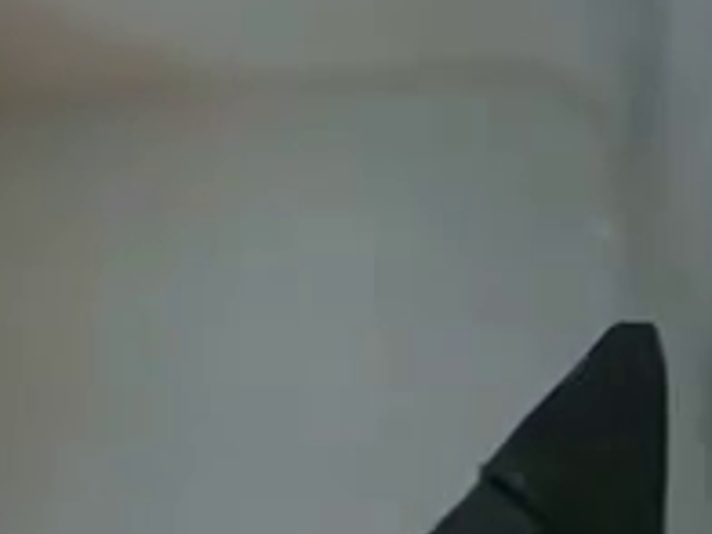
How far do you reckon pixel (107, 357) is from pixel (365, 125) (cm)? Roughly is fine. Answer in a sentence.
From pixel (107, 357) to pixel (365, 125) it is 4 cm.
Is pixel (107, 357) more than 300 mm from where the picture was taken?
no
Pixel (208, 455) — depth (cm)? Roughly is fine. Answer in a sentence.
Pixel (208, 455) lies at roughly 14 cm from the camera.
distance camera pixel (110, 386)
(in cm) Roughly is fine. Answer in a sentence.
Along the camera's viewing axis, pixel (110, 386) is 15 cm out.
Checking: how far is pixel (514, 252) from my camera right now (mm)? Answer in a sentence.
From the viewpoint of this photo, pixel (514, 252) is 140 mm away.
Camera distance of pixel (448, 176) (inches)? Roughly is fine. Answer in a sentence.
Along the camera's viewing axis, pixel (448, 176) is 6 in out.
